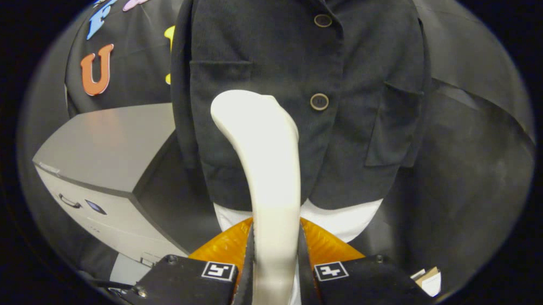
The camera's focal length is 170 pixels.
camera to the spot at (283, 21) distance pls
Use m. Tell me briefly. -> Estimated at 0.149 m.
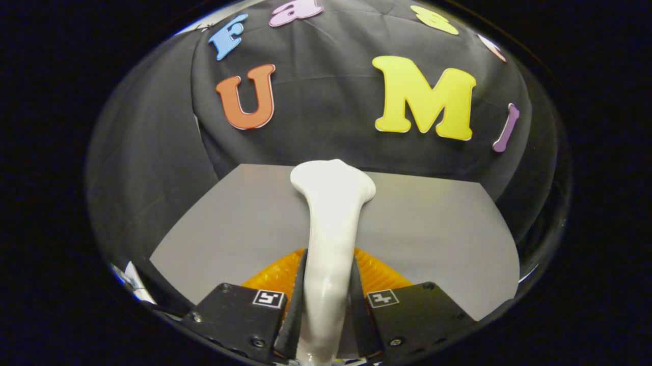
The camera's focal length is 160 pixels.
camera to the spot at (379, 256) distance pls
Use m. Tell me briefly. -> Estimated at 0.151 m.
